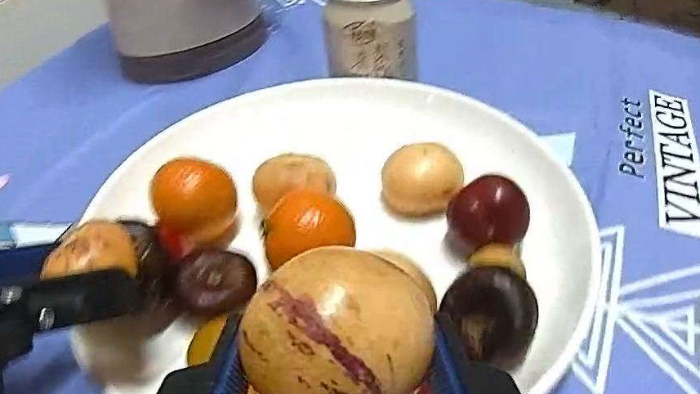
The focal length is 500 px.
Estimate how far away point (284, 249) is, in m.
0.213
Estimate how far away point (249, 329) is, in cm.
10.5
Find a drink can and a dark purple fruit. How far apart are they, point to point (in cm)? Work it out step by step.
Drink can: pixel (368, 13), depth ≈ 30.5 cm
Dark purple fruit: pixel (491, 308), depth ≈ 17.6 cm
Gap across the image ≈ 16.4 cm
Depth gap = 30.5 - 17.6 = 12.9 cm
Total distance = √(gap across the image² + depth gap²) = √(16.4² + 12.9²) = 20.9 cm
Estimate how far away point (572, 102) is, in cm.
35.0
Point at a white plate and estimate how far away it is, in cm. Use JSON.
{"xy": [350, 123], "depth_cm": 32.3}
